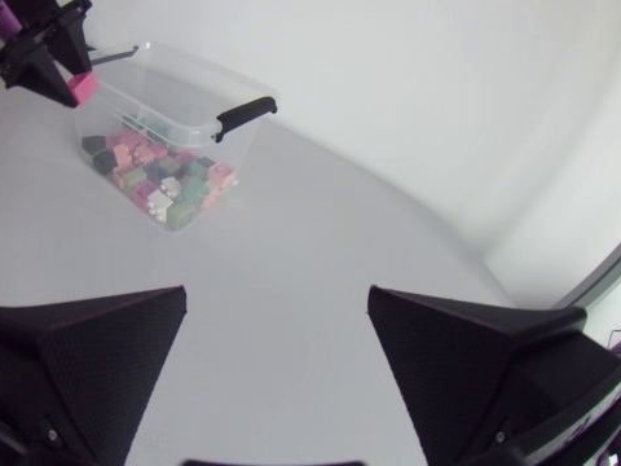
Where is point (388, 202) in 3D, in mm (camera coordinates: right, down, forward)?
(174, -66, 636)

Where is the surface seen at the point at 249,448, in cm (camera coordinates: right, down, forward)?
(-5.4, 21.7, 23.2)

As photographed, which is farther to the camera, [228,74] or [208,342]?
[228,74]

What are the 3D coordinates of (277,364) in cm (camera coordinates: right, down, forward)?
(-3.4, 14.9, 30.9)

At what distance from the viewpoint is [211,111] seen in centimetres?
39.8

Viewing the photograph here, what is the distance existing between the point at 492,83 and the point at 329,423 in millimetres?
666

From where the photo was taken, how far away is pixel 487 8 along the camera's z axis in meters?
0.379

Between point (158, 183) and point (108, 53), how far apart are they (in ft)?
0.821

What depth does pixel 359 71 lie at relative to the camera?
559 mm

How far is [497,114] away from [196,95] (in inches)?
23.77

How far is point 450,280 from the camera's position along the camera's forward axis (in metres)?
0.541

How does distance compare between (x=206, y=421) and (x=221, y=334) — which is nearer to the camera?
(x=206, y=421)

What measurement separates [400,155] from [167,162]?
1.753 ft

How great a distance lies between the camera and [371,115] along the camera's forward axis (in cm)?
61.4

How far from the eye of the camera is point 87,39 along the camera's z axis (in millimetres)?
636

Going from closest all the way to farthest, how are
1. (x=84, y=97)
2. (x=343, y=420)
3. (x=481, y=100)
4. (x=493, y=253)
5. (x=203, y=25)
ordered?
1. (x=84, y=97)
2. (x=343, y=420)
3. (x=481, y=100)
4. (x=203, y=25)
5. (x=493, y=253)

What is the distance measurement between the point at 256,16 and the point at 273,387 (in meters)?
0.706

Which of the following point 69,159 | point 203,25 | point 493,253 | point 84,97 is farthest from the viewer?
point 493,253

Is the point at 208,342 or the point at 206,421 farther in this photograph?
the point at 208,342

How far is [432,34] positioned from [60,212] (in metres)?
0.726

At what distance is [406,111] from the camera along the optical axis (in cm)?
58.3

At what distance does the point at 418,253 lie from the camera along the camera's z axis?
555 millimetres

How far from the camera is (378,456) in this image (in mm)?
270
